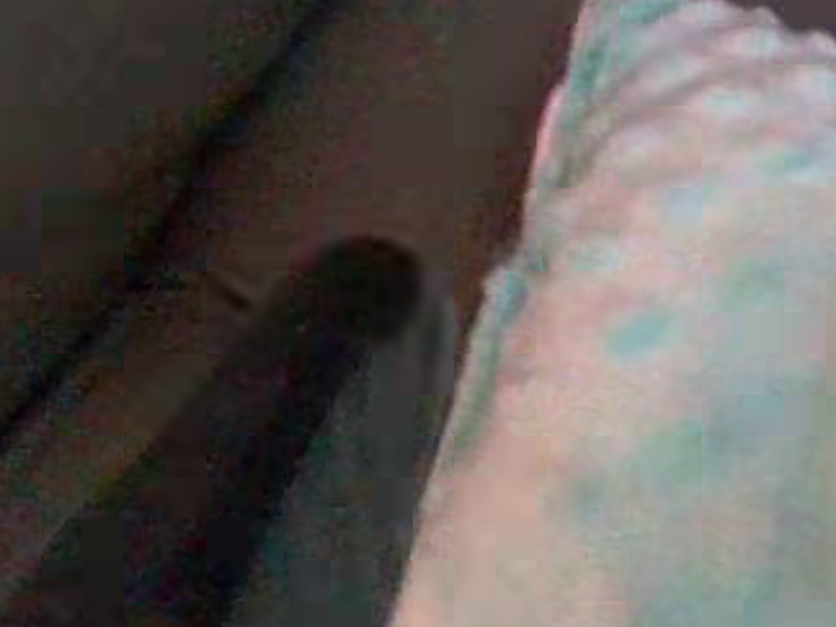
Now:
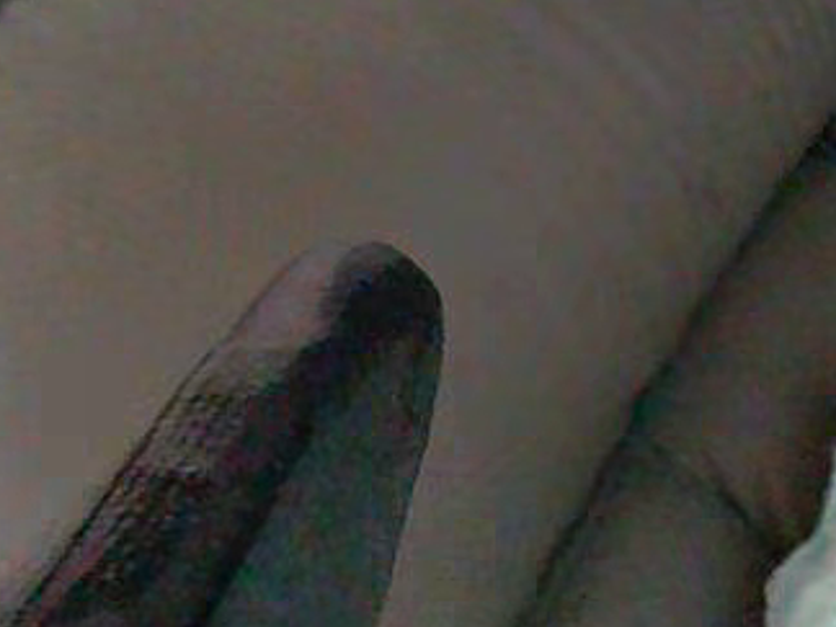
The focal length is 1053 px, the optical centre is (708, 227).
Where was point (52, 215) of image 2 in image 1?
out of view
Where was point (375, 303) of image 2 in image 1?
on the gripper
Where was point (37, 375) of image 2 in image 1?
out of view
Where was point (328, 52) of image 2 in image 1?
out of view
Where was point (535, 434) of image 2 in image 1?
out of view
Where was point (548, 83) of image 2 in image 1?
out of view
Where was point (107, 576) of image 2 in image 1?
on the gripper
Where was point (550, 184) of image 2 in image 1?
out of view
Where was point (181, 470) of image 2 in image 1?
on the gripper
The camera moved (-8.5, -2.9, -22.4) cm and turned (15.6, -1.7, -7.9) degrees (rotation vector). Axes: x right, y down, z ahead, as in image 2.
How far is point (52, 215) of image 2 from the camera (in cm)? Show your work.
Match in image 1: out of view, so can't triangulate
Estimated depth: about 27.8 cm
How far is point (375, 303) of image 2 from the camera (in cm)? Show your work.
Match in image 1: it moves with the camera, so can't triangulate
Estimated depth: about 8.9 cm
